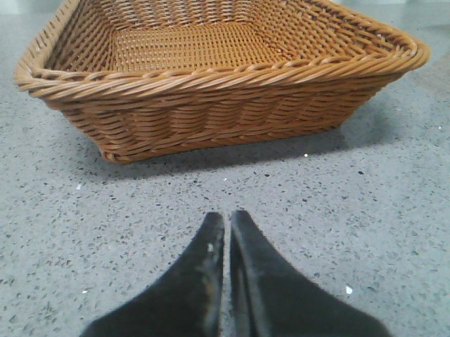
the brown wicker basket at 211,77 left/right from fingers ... Left: 0.5 centimetres.
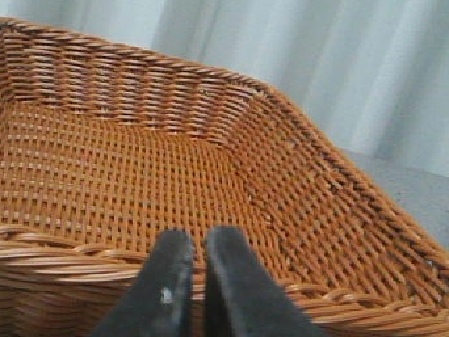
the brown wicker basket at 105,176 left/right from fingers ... Left: 5.3 centimetres.
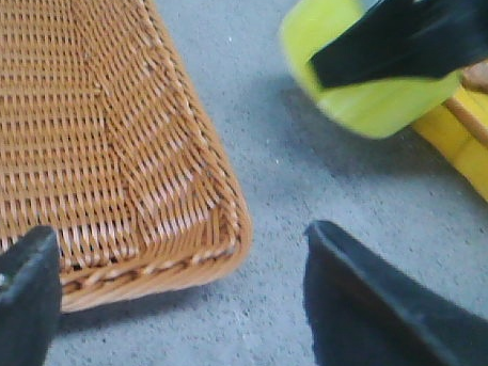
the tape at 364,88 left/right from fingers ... Right: 10.9 centimetres.
